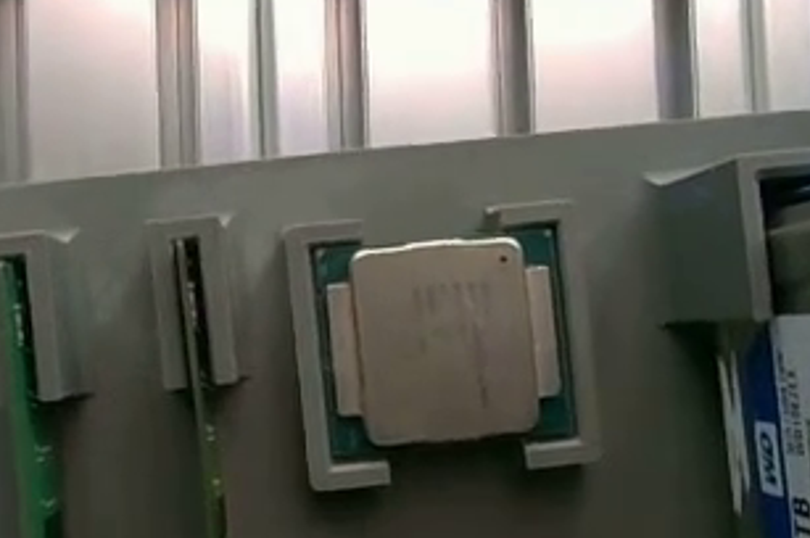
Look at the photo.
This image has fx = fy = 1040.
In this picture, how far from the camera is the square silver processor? 8.8 in
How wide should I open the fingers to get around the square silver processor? 1.5 in
